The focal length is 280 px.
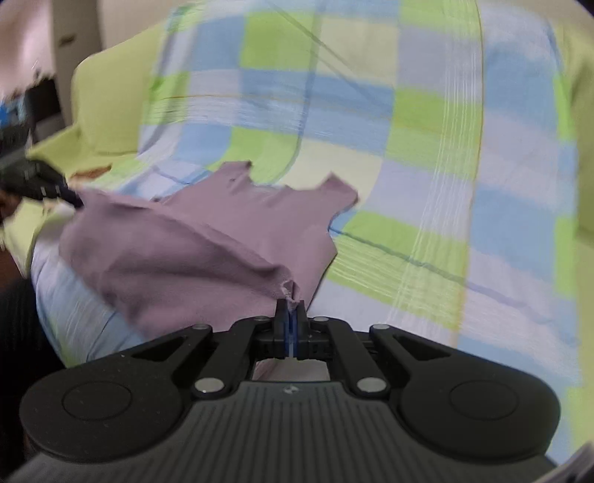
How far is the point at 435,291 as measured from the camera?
0.274m

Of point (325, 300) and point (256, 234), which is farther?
point (256, 234)

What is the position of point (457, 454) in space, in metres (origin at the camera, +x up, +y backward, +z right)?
(-0.040, -0.035, 0.031)

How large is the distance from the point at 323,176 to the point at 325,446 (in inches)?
18.39

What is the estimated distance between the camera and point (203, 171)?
53.7cm

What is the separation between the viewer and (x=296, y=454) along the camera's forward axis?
0.040m

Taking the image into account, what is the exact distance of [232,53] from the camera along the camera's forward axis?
0.521 metres

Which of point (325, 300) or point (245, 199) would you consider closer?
point (325, 300)

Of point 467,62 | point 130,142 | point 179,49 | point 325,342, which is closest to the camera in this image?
point 325,342

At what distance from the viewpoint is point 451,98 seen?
1.267ft

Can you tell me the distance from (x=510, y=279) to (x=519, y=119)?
290 millimetres

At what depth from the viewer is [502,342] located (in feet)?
0.692

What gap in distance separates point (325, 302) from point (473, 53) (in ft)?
1.627

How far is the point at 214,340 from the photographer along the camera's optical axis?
82mm

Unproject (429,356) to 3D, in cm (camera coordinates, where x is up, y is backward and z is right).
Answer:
(-3.3, -7.2, 4.0)

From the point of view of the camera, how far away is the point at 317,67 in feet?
1.551

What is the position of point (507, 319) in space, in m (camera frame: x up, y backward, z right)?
(-0.079, -0.230, 0.227)

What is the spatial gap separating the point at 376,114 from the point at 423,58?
0.487ft

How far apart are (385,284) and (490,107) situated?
0.371m

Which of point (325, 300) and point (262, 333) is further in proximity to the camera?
point (325, 300)

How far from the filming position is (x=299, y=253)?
0.322m

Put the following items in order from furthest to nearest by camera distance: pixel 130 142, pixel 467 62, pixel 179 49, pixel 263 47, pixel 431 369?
pixel 130 142
pixel 179 49
pixel 263 47
pixel 467 62
pixel 431 369

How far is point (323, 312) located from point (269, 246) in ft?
0.353
